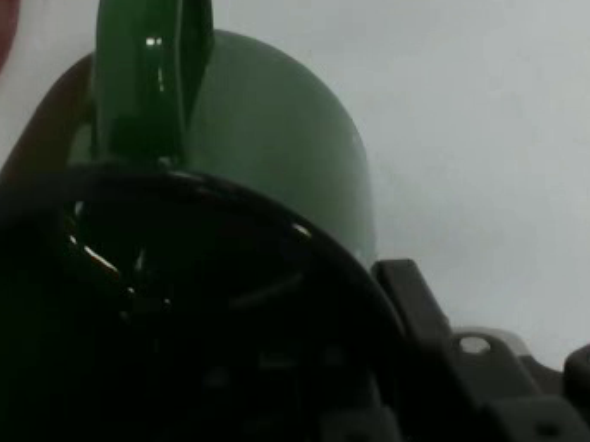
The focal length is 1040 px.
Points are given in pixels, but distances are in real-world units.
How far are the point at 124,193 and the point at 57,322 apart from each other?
0.238 feet

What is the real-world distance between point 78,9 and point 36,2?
1.2 cm

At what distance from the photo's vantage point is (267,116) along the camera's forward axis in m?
0.183

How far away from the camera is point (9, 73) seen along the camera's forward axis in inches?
11.21

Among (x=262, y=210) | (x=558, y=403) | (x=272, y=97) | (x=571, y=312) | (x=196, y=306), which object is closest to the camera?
(x=558, y=403)

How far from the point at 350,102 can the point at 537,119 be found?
0.152 feet

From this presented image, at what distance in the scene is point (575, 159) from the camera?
264mm

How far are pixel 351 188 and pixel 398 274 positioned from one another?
0.018 metres

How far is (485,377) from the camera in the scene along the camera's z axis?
0.472 feet

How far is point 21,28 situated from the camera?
285 mm

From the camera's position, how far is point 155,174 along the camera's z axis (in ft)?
0.480

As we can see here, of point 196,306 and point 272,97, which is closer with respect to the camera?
point 272,97

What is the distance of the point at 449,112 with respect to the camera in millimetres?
268

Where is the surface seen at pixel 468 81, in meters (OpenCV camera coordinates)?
(0.044, -0.035, 0.268)

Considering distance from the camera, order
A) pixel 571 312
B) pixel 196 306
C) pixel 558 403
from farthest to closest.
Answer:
pixel 571 312
pixel 196 306
pixel 558 403

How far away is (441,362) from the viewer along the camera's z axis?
0.504ft

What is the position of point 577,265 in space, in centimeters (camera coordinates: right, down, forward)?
(6.9, 1.1, 26.4)

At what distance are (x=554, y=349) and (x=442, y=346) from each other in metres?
0.117

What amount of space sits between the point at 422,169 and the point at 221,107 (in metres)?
0.103

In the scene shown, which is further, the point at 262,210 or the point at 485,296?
the point at 485,296

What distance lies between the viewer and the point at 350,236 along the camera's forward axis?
0.570 feet

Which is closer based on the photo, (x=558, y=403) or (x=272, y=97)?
(x=558, y=403)

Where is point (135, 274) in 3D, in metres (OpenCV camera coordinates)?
(-0.034, 0.012, 0.221)
